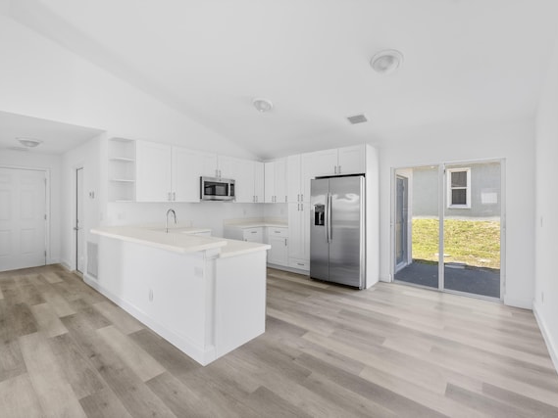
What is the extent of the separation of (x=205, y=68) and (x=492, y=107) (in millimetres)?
3522

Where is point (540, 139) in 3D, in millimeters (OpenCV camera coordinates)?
(2858, -761, 3004)

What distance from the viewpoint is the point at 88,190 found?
15.5ft

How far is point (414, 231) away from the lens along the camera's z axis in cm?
450

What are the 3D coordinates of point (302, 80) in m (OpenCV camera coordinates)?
(0.29, -1.60, 3.44)

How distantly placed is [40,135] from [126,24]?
255cm

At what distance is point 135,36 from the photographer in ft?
10.5

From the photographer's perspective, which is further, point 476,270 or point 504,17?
point 476,270

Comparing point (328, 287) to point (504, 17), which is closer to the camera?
point (504, 17)

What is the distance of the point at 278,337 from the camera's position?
107 inches

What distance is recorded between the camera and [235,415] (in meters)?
1.73

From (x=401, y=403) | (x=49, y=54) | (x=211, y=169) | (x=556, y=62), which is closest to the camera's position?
(x=401, y=403)

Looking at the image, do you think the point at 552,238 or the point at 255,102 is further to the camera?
the point at 255,102

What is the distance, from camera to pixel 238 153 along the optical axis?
597 centimetres

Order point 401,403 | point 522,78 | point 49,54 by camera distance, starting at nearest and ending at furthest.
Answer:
point 401,403 → point 522,78 → point 49,54

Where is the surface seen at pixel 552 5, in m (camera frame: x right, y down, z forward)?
(2.00, -1.49, 2.01)

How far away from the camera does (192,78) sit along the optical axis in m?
3.84

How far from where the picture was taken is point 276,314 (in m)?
3.28

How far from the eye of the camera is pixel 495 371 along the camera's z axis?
2.17 meters

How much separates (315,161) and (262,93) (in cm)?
152

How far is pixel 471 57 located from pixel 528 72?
632 mm

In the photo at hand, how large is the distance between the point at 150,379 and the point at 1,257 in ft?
17.4

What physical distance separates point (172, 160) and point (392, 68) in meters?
3.48
